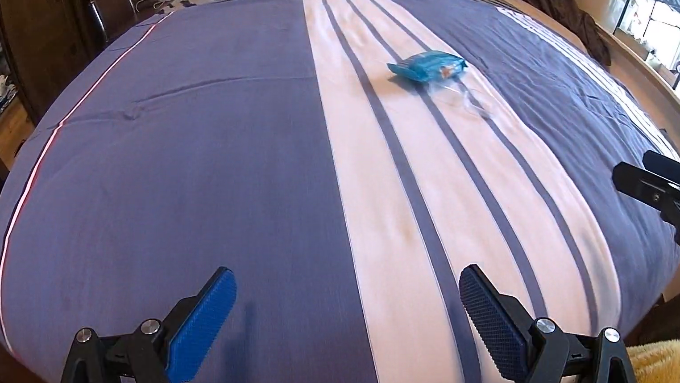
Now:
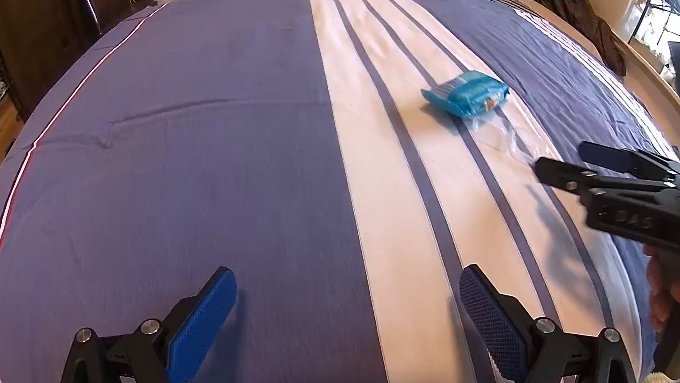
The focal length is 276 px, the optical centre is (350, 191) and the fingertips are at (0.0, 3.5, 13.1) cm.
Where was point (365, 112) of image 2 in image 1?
[343, 82]
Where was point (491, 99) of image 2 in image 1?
[445, 68]
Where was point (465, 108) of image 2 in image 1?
[421, 74]
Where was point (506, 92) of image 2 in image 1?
[463, 65]
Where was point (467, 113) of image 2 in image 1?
[423, 77]
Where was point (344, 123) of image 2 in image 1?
[326, 90]
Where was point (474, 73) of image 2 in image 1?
[435, 52]
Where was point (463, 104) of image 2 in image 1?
[420, 71]
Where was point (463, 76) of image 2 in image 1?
[424, 53]
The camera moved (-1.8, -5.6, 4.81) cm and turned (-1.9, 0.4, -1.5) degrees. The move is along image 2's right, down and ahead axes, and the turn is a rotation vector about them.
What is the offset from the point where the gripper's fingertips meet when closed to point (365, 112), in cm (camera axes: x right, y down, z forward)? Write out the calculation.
In image 1: (343, 82)
Lens distortion: too large to triangulate
Depth ≈ 20.9 cm
Right of the camera ≈ 1.2 cm
Down from the camera ≈ -6.2 cm
Offset = (right, down, depth) − fingertips = (1.2, -6.2, 20.9) − (0.0, 3.5, 13.1) = (1.2, -9.7, 7.8) cm
Would closing now pinch that exact spot? no
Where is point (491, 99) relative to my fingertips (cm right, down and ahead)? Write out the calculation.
In image 1: (445, 68)
Lens distortion: too large to triangulate
Depth ≈ 20.1 cm
Right of the camera ≈ 11.8 cm
Down from the camera ≈ -7.8 cm
Offset = (right, down, depth) − fingertips = (11.8, -7.8, 20.1) − (0.0, 3.5, 13.1) = (11.8, -11.3, 7.0) cm
Would closing now pinch that exact spot? no
